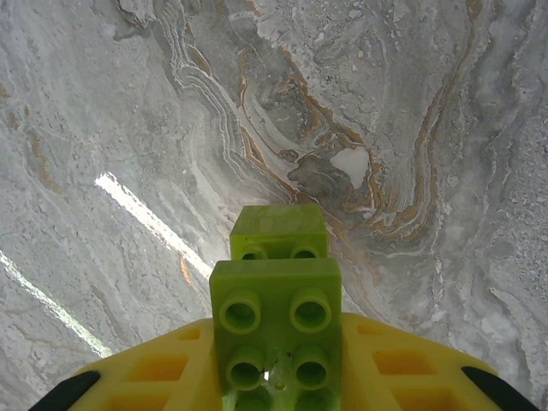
> Depth to the spot at pixel [351, 350], please. I need it in m.
about 0.070 m
> Tell which is farther away: the spot at pixel [524, 283] or the spot at pixel [300, 225].
the spot at pixel [524, 283]
> the depth at the spot at pixel [311, 83]? I need it in m.
about 0.166 m
> What's the depth of the spot at pixel [413, 163] in this frame? I need it in m.
about 0.174 m
> How far is the spot at pixel [399, 294] from me, looking through this camera? I need it in m.
about 0.193 m
> Can you tell how far the spot at pixel [139, 292] is from the camera? I need it in m.
about 0.199 m
> Tell me how far it is between the spot at pixel [139, 292] and the spot at pixel [351, 350]. I need it in m.
about 0.163 m
